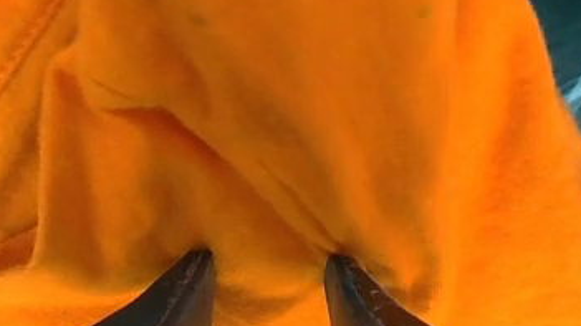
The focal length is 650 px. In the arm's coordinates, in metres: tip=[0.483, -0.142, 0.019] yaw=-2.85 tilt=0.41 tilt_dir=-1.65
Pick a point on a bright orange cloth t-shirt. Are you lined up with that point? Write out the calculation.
Bright orange cloth t-shirt: at (290, 28)
Spot straight below the gripper: (267, 266)
Gap right in the image ~ 0.003 m
Gap up in the image ~ 0.058 m
Image right, in the arm's axes = (cos(yaw), sin(yaw)) = (cos(-2.85), sin(-2.85)) = (-0.958, -0.287)
Image up, in the arm's axes = (-sin(yaw), cos(yaw)) = (0.287, -0.958)
Move = gap right * image right + gap up * image up = 0.003 * (-0.958, -0.287) + 0.058 * (0.287, -0.958) = (0.014, -0.056) m
Target = tip + move = (0.483, -0.142) + (0.014, -0.056) = (0.497, -0.198) m
Length of the move = sqrt(0.014**2 + (-0.056)**2) = 0.058 m
Lined up (within 0.02 m)? 0.058 >= 0.02, so no
